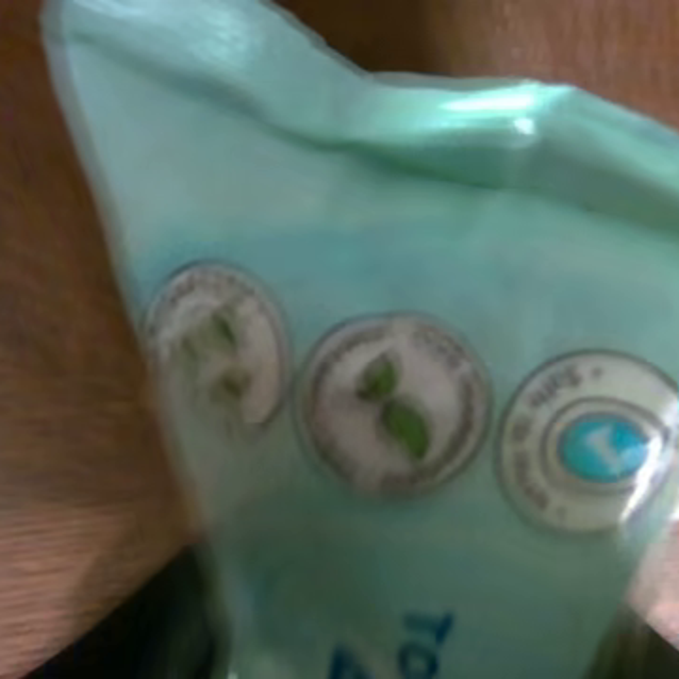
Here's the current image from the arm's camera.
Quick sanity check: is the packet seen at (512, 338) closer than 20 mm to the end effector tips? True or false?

False.

